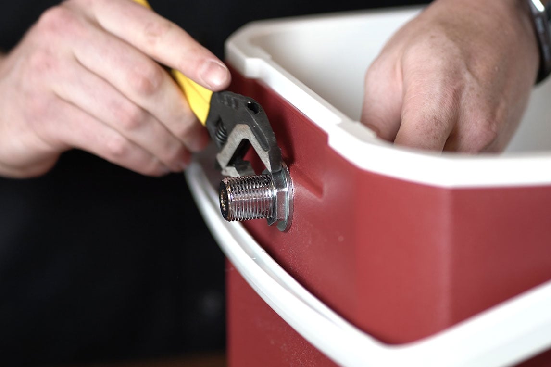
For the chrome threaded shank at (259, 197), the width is 2.3 cm.
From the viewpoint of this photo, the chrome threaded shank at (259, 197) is 50.6 cm away.
